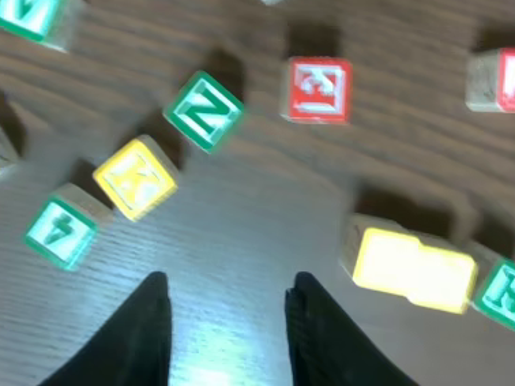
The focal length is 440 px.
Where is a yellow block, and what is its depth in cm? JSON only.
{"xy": [442, 278], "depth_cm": 22.7}
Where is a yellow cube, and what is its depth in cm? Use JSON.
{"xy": [135, 176], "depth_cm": 22.0}
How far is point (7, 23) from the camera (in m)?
0.213
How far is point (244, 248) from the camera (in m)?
0.255
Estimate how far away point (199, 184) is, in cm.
25.2
